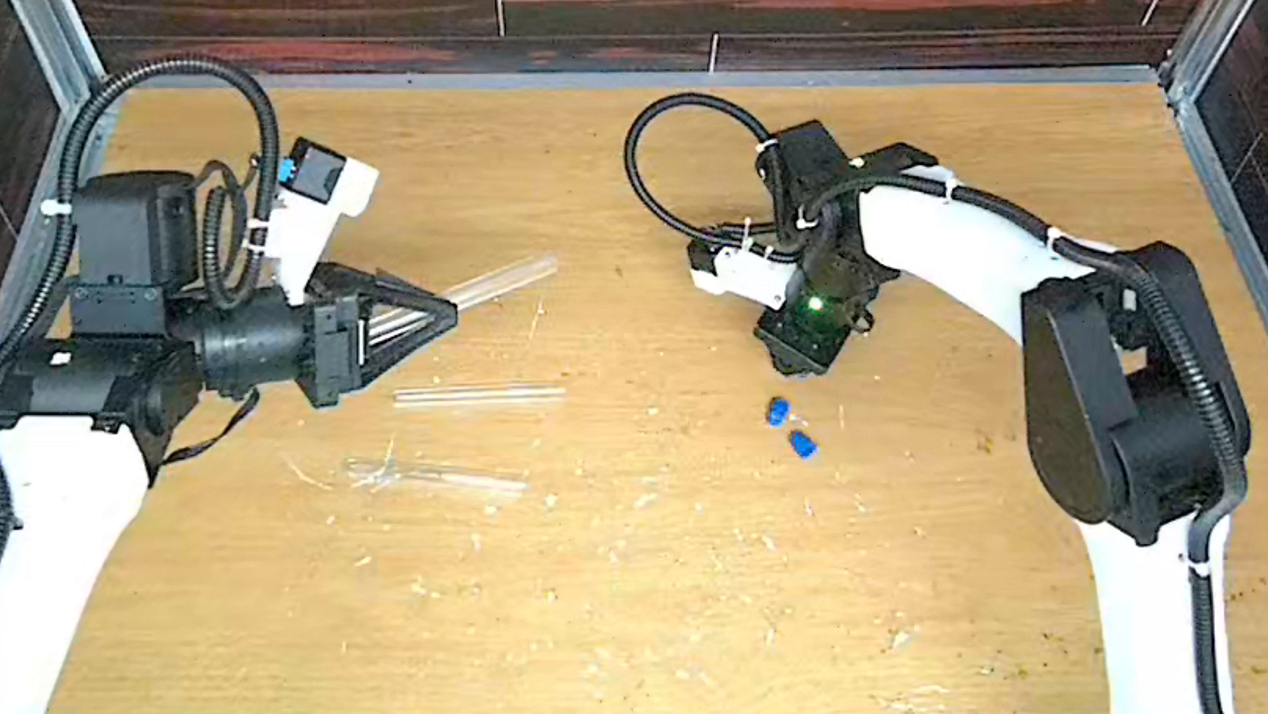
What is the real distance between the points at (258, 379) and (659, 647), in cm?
38.9
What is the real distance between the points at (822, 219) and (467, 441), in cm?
36.9
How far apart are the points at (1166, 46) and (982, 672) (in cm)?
72.4
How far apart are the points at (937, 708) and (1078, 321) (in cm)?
39.7
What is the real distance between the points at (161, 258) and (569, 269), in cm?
49.2
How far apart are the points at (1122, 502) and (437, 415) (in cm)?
56.6
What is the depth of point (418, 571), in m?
0.892
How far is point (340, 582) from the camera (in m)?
0.895
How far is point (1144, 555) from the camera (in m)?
0.591
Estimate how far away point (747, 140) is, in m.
0.880
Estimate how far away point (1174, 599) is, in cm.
60.1
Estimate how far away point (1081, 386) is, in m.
0.572
